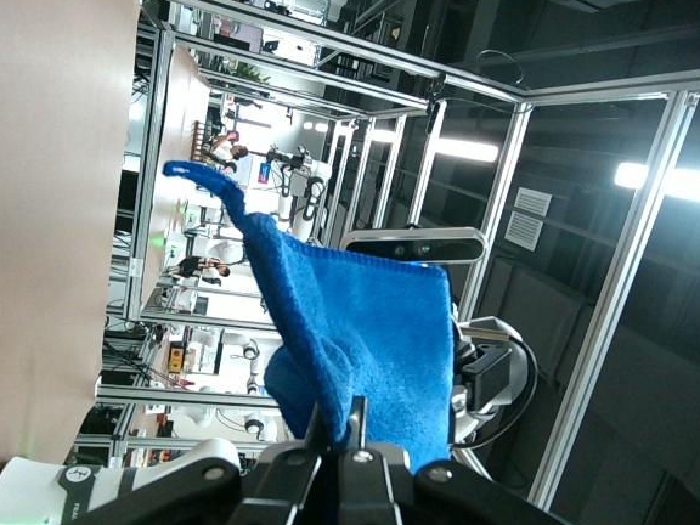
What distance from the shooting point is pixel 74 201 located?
99.4cm

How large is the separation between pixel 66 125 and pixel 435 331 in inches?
36.14

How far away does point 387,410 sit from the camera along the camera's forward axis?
0.583ft

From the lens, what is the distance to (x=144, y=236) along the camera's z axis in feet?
6.837

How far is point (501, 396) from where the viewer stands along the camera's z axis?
0.349 m

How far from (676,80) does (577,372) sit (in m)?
0.673

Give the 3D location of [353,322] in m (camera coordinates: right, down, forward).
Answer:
(0.001, 0.024, 0.192)

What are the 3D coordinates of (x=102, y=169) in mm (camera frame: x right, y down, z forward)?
(-605, -228, 1172)

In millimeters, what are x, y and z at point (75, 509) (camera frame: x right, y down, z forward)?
(-465, 420, 813)

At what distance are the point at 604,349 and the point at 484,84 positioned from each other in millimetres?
799

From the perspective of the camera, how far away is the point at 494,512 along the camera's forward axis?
0.311ft

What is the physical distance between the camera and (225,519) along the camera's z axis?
108 mm

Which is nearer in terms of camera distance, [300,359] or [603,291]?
[300,359]

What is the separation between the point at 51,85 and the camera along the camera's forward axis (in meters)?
0.783

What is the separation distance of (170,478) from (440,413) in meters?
0.114

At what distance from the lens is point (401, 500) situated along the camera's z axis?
0.108m

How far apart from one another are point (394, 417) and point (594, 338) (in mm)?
1052

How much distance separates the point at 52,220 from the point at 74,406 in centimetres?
60.5

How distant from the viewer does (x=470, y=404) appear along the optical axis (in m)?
0.310

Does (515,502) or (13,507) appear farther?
(13,507)

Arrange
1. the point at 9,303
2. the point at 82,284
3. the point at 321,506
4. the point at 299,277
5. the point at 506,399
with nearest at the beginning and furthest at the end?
the point at 321,506, the point at 299,277, the point at 506,399, the point at 9,303, the point at 82,284

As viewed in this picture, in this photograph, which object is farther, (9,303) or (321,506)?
(9,303)

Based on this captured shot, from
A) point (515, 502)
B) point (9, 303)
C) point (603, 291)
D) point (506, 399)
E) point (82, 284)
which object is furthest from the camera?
point (82, 284)
